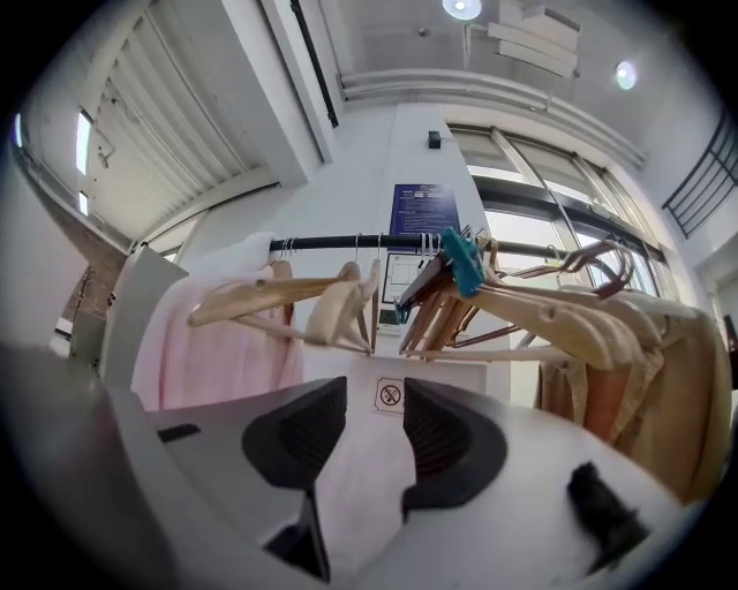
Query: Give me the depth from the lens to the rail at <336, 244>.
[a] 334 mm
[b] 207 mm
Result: [a]
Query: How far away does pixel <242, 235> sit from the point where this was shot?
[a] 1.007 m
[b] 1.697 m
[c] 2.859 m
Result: [a]
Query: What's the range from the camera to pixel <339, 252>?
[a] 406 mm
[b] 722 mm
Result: [b]
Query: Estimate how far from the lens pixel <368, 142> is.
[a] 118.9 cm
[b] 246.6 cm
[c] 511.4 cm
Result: [a]
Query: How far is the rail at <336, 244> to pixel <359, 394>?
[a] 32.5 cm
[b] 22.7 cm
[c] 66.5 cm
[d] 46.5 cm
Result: [d]
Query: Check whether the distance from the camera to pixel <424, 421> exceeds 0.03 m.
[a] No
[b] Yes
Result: [b]
